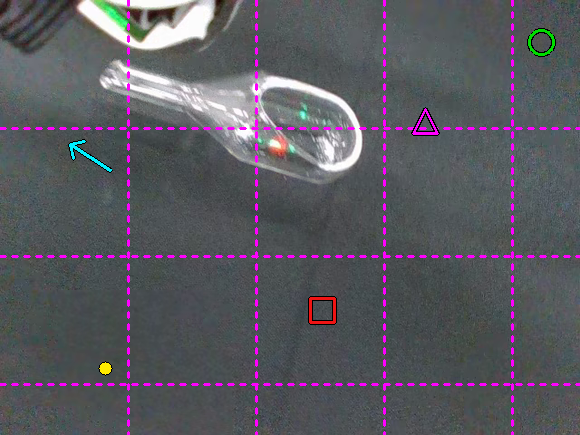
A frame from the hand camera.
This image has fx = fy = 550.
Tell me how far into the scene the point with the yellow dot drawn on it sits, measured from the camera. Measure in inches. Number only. 7.7
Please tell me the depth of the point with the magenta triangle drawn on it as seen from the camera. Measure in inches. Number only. 10.0
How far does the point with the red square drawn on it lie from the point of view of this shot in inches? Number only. 8.5
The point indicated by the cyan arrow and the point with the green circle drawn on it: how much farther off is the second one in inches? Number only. 2.4
